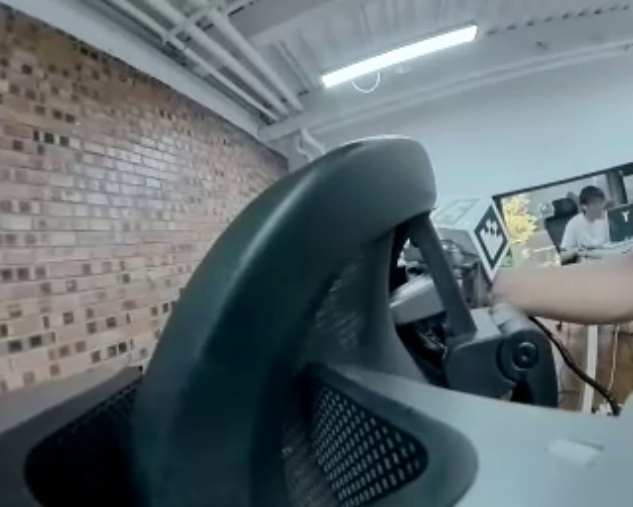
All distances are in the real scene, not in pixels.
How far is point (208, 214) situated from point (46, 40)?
1378 mm

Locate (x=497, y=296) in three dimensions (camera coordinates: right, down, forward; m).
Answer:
(0.190, 0.045, 0.310)

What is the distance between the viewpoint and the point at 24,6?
0.619 meters

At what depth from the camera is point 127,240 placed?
1.181m

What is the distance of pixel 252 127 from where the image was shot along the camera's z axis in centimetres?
280.3

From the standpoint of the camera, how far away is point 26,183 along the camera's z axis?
2.347 ft

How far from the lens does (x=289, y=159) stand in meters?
3.837

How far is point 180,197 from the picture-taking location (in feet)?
5.287

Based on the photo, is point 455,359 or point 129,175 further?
point 129,175

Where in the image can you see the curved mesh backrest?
(268, 321)

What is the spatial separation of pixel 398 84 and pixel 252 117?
1.514 meters

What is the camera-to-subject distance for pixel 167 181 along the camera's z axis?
150.7cm

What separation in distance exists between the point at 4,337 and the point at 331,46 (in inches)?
125.88

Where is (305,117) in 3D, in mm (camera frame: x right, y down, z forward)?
(-65, -1405, 2962)

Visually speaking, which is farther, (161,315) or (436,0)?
(436,0)

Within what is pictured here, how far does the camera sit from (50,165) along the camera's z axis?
0.813 m

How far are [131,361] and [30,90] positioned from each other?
1258mm

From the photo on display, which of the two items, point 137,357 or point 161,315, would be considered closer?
point 137,357
